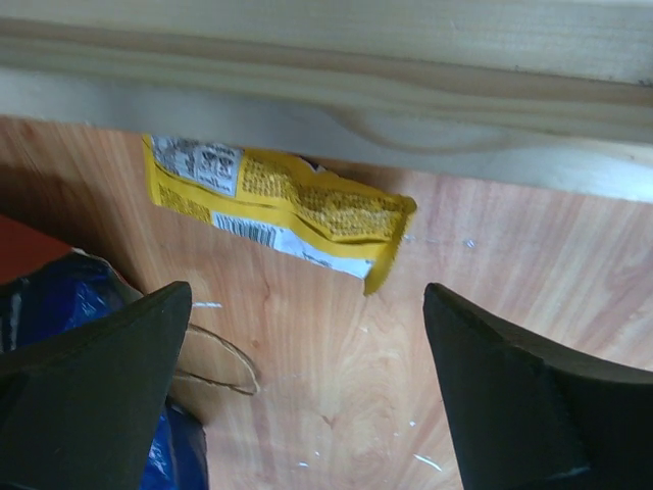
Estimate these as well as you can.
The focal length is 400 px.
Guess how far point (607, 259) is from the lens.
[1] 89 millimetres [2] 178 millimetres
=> 2
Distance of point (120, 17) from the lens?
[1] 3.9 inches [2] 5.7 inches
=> 2
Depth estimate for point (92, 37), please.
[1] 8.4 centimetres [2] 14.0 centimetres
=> 2
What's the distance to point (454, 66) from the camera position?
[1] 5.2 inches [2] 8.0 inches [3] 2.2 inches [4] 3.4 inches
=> 1
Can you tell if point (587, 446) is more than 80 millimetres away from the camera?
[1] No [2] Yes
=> 1
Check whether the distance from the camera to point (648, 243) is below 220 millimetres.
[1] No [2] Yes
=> 2
